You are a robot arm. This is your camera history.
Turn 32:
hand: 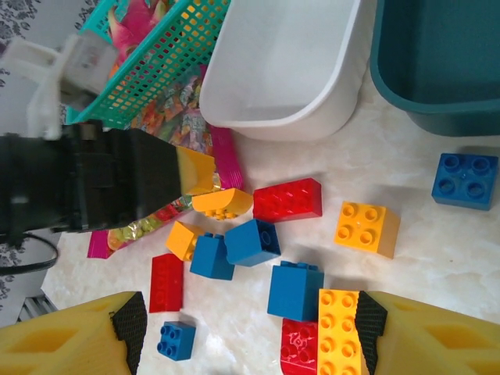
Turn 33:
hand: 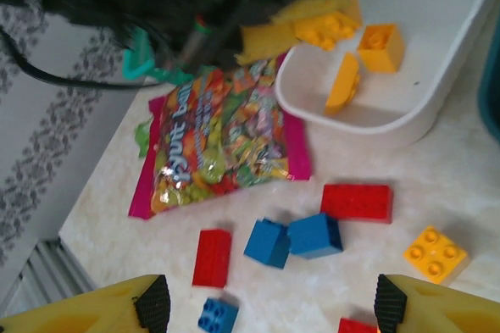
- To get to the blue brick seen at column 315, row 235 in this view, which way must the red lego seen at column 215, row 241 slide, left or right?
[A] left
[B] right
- B
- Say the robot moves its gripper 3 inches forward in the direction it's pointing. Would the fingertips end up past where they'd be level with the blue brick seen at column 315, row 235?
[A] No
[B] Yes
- A
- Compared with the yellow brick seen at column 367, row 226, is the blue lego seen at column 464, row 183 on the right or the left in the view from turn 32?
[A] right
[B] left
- A
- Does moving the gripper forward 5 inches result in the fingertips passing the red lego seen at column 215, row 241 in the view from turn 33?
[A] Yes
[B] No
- B
